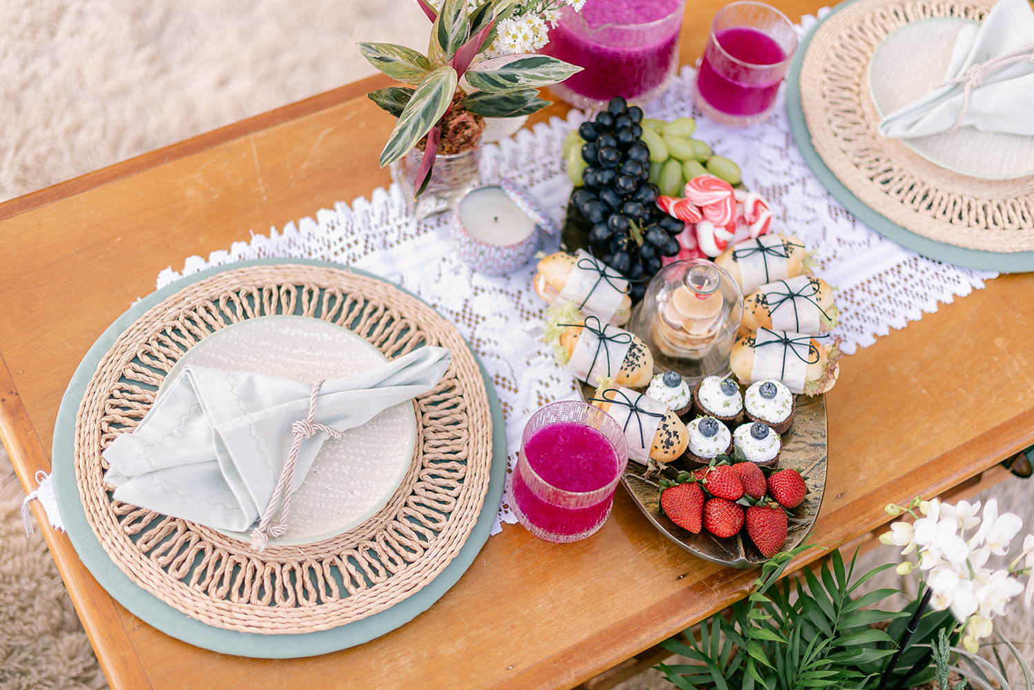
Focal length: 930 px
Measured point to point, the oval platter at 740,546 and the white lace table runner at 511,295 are 0.297 m apart.
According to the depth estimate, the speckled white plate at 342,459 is 0.706 m from the camera.
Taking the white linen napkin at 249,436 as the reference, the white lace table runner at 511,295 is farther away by 0.180 m.
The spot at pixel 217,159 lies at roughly 0.853 m from the camera.
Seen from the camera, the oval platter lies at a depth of 0.702 m.
